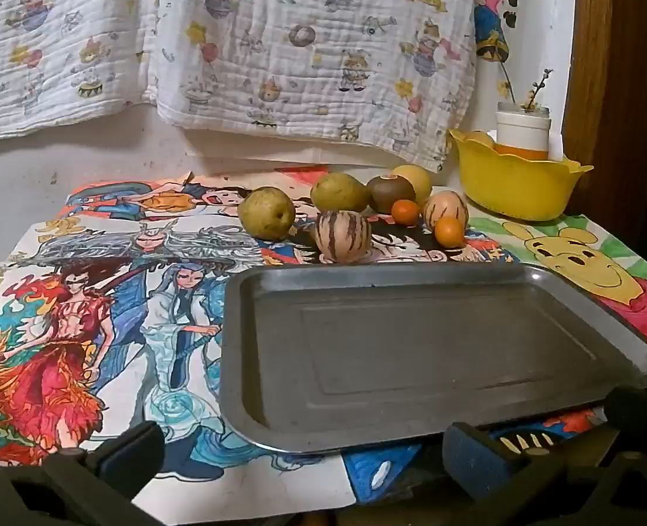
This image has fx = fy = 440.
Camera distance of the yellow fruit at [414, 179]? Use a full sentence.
From where the picture was taken, the yellow fruit at [414, 179] is about 57.0 centimeters away.
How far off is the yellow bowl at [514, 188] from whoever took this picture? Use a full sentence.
In camera coordinates, the yellow bowl at [514, 188] has a depth of 54.5 centimeters.
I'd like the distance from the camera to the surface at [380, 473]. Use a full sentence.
From where the picture was taken, the surface at [380, 473] is about 18.1 centimeters away.
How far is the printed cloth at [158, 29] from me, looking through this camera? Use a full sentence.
The printed cloth at [158, 29] lies at roughly 45.9 centimeters from the camera.
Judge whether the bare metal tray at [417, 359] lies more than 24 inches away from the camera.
nope
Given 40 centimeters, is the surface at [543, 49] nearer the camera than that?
nope
